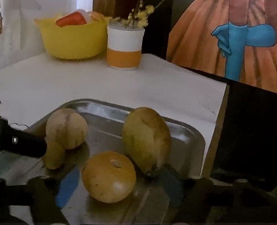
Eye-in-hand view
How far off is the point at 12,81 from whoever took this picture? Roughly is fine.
38 cm

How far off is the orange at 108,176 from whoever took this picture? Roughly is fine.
16 cm

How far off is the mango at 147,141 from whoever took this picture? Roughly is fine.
20 cm

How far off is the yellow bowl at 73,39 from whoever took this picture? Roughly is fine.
43 cm

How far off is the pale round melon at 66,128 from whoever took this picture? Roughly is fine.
21 cm

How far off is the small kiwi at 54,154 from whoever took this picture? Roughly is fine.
20 cm

